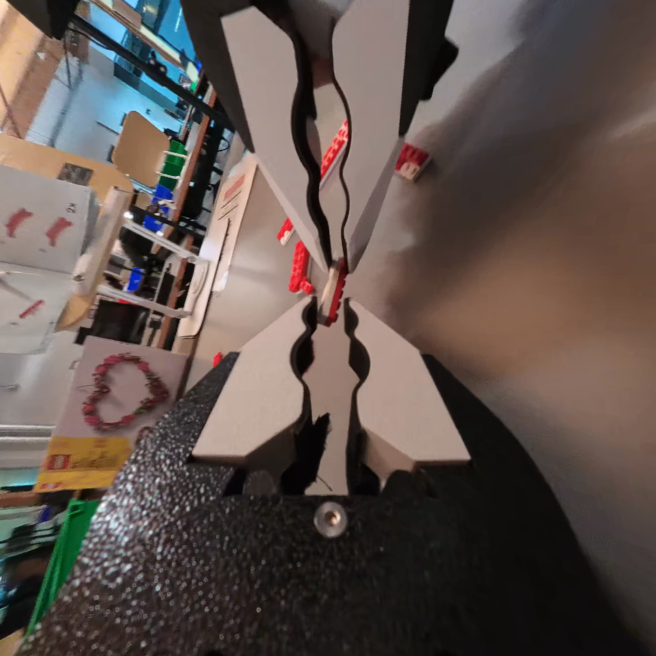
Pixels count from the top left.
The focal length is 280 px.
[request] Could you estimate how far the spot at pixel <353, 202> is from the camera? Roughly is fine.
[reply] ~12 cm
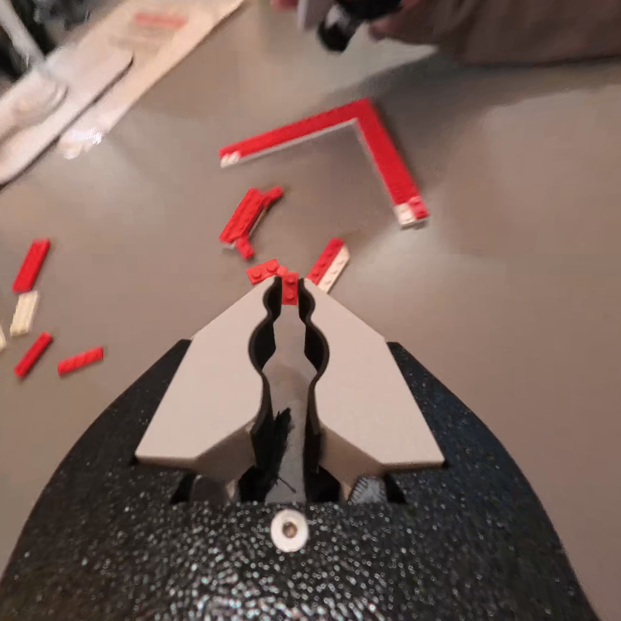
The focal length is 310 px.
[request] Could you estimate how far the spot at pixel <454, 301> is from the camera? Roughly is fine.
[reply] ~18 cm
